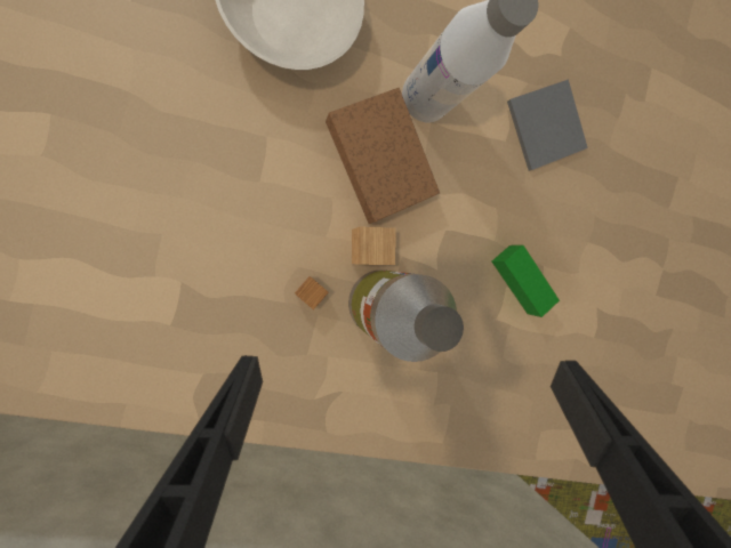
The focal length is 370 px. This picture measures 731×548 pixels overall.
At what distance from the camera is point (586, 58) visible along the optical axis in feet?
1.406

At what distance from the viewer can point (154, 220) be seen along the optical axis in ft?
1.072

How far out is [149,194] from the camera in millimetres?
325

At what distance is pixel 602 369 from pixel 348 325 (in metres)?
0.324

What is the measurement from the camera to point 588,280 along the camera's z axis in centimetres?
44.4

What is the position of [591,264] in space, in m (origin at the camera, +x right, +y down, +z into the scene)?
(0.269, -0.012, 0.444)

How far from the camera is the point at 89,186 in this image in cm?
31.3

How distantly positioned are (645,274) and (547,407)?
209 mm

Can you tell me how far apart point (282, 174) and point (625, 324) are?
444 millimetres

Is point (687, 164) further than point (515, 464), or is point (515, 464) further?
point (687, 164)

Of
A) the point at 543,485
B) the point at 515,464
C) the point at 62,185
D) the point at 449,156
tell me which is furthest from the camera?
the point at 543,485

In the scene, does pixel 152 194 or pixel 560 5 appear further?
pixel 560 5

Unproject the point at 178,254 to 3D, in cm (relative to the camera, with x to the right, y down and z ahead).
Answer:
(-16.7, -1.8, 33.3)

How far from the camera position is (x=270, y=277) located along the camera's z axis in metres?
0.353

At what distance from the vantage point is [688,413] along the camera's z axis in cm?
49.4

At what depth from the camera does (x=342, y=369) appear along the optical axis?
0.375m

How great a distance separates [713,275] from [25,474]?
99.6 cm
